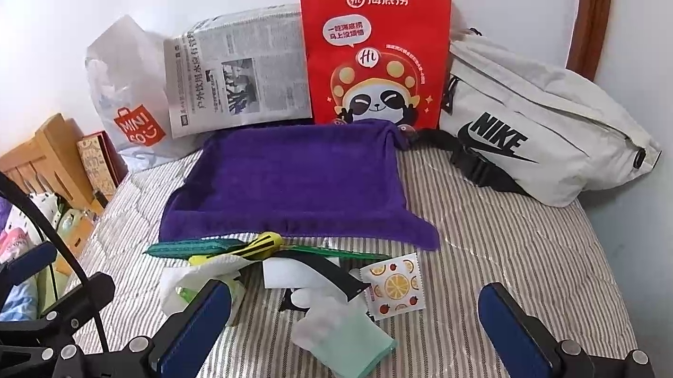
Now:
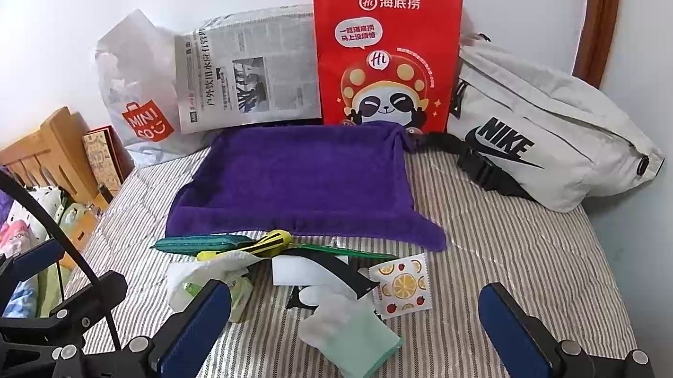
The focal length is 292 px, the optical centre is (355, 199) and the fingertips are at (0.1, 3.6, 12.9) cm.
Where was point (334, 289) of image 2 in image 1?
[325, 291]
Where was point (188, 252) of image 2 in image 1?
[181, 257]
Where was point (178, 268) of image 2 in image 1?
[171, 273]
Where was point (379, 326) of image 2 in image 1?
[372, 327]
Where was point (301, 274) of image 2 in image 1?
[292, 277]
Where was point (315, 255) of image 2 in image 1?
[306, 257]
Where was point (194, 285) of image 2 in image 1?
[187, 289]
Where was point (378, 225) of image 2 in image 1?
[371, 225]
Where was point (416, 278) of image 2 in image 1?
[408, 278]
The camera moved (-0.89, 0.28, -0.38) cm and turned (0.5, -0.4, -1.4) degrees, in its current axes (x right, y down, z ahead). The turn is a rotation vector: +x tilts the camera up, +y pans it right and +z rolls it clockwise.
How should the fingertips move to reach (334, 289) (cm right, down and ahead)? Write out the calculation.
In image 1: (325, 291)
Lens distortion: small
With the camera's turn undone = (325, 291) rotated by (-0.5, 0.4, 1.4) degrees = (325, 293)
Parallax in x = 325 − 334 = -9 px, too small to triangulate
Depth ≈ 28.1 cm
Right of the camera ≈ -2.1 cm
Down from the camera ≈ 8.9 cm
Offset = (right, down, depth) − fingertips = (-2.1, 8.9, 28.1) − (0.1, 3.6, 12.9) = (-2.2, 5.3, 15.2) cm
Between the fingers? no
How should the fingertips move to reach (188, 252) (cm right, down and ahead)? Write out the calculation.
In image 1: (181, 257)
Lens distortion: too large to triangulate
Depth ≈ 29.3 cm
Right of the camera ≈ -19.3 cm
Down from the camera ≈ 6.1 cm
Offset = (right, down, depth) − fingertips = (-19.3, 6.1, 29.3) − (0.1, 3.6, 12.9) = (-19.4, 2.5, 16.4) cm
Between the fingers? no
